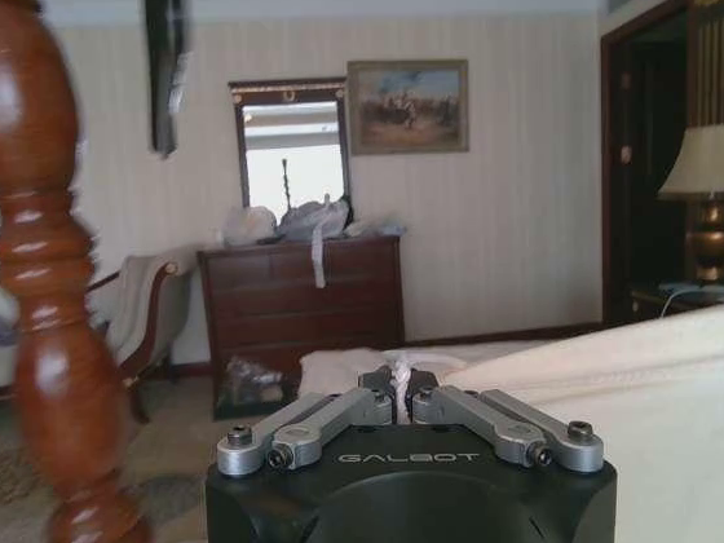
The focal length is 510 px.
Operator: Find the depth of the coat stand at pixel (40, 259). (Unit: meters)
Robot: 0.38 m.
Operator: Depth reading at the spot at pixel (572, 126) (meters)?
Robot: 3.58 m.
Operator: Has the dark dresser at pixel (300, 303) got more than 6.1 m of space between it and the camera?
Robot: No.
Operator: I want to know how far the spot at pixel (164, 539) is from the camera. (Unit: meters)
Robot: 1.75 m.
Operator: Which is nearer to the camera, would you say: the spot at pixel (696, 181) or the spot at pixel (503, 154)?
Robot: The spot at pixel (696, 181).
